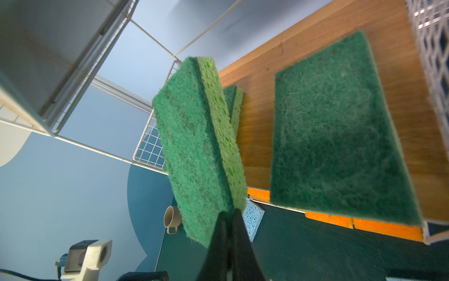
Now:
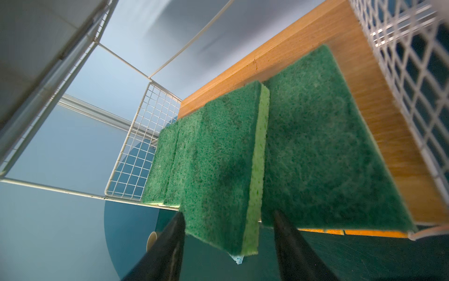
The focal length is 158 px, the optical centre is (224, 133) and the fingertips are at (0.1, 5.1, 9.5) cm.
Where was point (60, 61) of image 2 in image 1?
[100, 36]
